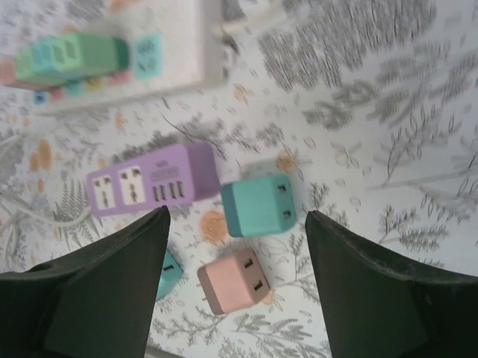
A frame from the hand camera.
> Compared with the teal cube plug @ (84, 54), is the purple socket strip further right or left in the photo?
Right.
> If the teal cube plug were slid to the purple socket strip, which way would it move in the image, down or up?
Down.
